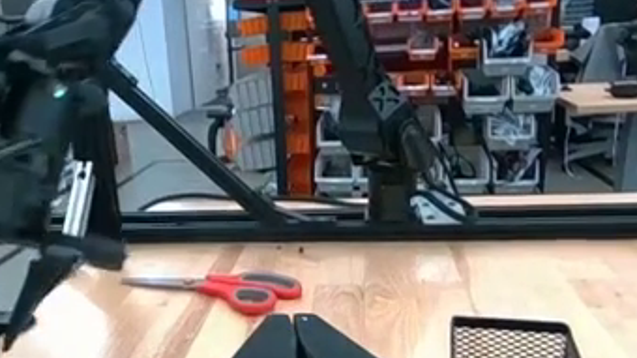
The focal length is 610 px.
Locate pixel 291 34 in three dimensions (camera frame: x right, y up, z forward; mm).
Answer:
(-110, 523, 2280)

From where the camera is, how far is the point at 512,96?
1952 mm

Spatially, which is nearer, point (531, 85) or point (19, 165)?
point (19, 165)

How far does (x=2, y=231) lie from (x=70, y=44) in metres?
0.15

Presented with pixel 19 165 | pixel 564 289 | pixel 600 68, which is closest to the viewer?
pixel 19 165

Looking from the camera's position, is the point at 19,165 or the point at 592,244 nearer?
the point at 19,165

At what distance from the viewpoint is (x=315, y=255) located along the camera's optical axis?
2.127 ft

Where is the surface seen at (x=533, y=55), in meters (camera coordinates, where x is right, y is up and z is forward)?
(0.627, 0.363, 1.960)

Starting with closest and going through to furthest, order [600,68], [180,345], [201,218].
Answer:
[180,345] < [201,218] < [600,68]

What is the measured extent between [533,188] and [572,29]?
5.463ft

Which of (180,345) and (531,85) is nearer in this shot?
(180,345)

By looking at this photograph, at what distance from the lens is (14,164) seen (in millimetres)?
372

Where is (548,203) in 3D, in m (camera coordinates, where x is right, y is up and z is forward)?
(0.261, -0.031, 0.747)

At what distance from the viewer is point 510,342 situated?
0.29 meters

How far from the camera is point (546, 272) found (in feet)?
1.94

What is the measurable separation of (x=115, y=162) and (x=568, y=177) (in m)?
2.83

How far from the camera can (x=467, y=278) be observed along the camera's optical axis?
58.3 cm

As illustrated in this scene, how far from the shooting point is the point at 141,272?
62.1cm

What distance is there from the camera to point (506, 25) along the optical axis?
1.95 m

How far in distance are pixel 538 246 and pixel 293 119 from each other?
1687 millimetres

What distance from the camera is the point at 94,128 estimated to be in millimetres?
685

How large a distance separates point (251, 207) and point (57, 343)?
29.0cm

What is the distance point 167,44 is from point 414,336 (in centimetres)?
390.8
